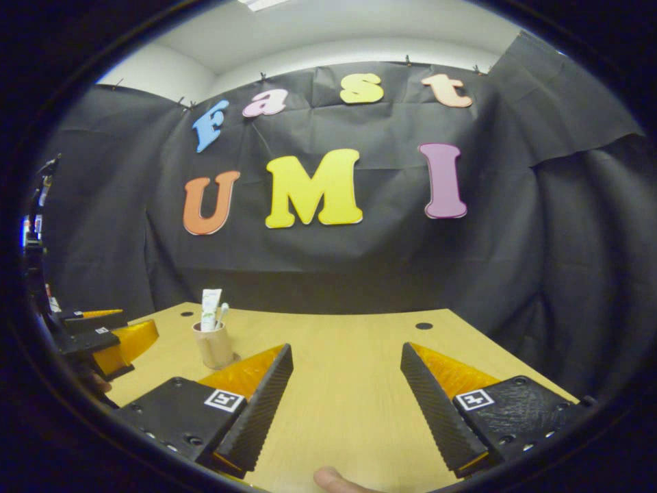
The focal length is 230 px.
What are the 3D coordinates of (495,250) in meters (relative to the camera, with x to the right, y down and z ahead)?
(0.584, 0.011, 0.603)

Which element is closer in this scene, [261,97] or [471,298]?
[471,298]

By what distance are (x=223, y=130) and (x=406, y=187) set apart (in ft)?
2.834

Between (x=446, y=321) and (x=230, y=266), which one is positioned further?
(x=230, y=266)

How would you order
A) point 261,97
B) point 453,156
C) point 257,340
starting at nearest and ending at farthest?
point 257,340 → point 453,156 → point 261,97

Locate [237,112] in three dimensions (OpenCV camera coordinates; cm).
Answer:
(-45.7, -72.5, 79.0)

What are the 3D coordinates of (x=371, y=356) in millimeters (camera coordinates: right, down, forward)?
(95, 289, 440)

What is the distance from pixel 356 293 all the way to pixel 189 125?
1.279 m

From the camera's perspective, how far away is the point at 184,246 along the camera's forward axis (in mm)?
812

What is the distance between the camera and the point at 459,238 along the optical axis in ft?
2.080

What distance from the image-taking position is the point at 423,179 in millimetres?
655

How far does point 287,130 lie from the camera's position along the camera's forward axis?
2.470 ft

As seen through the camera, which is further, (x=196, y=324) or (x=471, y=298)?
(x=471, y=298)

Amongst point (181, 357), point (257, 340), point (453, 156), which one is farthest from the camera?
point (453, 156)

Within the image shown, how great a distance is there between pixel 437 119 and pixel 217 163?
923mm

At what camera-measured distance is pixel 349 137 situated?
70.7cm

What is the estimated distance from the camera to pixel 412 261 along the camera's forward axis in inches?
26.48

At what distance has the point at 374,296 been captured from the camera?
27.78 inches

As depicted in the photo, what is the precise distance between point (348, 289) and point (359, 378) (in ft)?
1.272

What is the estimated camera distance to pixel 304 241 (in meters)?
0.736

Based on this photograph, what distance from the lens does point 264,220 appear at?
0.762m

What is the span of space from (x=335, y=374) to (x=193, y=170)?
1049 millimetres

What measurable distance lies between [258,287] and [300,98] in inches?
35.89
